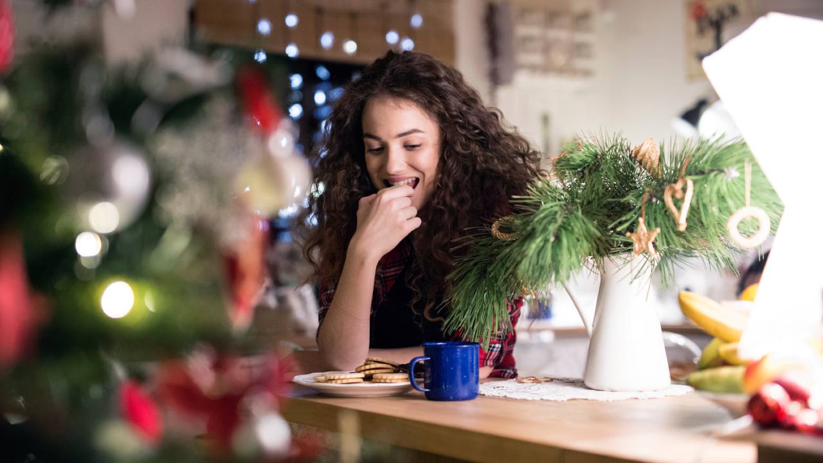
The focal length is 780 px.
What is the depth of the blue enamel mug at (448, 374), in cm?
116.8
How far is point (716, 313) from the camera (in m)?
0.973
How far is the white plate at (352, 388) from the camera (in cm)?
121.6
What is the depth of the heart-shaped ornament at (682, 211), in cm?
105.3
